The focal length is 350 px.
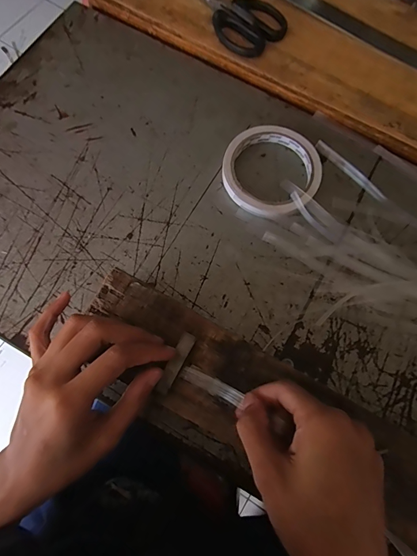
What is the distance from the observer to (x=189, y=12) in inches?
15.40

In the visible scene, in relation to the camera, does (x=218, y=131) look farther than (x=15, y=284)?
Yes

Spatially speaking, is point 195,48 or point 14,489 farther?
point 195,48

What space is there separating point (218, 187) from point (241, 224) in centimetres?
4.6

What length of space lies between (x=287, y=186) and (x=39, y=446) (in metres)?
0.293

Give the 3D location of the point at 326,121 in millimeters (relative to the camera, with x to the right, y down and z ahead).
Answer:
(126, -167, 373)

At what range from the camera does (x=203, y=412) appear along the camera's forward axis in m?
0.243

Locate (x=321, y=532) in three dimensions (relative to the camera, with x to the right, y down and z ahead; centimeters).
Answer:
(5.1, 11.6, 16.0)

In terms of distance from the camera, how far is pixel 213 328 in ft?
0.841

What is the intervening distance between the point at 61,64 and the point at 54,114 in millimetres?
65

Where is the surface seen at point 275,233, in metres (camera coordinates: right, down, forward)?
(0.064, -0.043, 0.334)

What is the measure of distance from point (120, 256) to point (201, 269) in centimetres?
7.6

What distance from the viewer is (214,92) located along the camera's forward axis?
1.245 feet

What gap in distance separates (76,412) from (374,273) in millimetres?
272

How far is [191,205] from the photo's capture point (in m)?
0.340

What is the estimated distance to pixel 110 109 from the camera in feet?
1.209

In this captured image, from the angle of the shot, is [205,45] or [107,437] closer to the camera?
[107,437]

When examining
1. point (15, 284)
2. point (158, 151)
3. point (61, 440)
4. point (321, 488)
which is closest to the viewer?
point (321, 488)

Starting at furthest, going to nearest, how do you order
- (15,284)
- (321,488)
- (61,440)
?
(15,284), (61,440), (321,488)

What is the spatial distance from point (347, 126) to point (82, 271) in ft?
1.015

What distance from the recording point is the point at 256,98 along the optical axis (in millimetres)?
380

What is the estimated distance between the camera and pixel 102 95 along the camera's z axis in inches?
14.65

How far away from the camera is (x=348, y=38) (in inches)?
15.53
